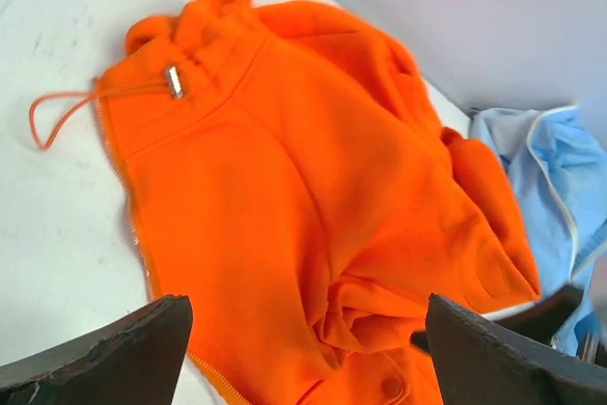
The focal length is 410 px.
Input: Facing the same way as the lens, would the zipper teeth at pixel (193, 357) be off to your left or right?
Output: Left
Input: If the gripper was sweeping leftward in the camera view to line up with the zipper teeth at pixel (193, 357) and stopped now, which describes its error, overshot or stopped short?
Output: Stopped short
